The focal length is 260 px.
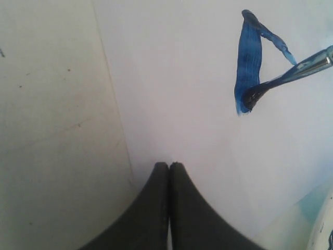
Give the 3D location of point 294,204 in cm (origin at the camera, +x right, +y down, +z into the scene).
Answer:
(9.6, 6.8, 19.2)

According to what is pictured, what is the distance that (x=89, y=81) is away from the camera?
0.122 metres

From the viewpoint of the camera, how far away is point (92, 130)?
117mm

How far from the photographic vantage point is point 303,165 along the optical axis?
0.214 metres

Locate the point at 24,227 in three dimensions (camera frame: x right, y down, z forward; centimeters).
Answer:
(-5.0, 4.0, 9.1)

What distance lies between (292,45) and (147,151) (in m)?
0.209

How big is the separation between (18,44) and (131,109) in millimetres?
57

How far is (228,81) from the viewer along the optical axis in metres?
0.186

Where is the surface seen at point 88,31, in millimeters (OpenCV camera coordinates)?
(-39, -41, 129)

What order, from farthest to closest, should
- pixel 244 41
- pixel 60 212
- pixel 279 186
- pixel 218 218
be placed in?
pixel 244 41 → pixel 279 186 → pixel 60 212 → pixel 218 218

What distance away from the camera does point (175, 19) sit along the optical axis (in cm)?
17.0

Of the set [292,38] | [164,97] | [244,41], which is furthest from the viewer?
[292,38]

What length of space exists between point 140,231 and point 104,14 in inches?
4.42

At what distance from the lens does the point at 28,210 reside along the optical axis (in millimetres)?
94

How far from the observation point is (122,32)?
0.465ft

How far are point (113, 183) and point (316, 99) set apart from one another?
0.759 ft

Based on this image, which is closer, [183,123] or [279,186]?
[183,123]

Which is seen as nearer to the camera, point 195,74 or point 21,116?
point 21,116

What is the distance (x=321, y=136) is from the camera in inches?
9.67

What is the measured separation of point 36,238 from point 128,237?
0.161 feet

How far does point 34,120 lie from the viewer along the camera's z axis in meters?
0.104

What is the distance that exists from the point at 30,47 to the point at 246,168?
0.471ft

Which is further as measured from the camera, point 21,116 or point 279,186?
point 279,186
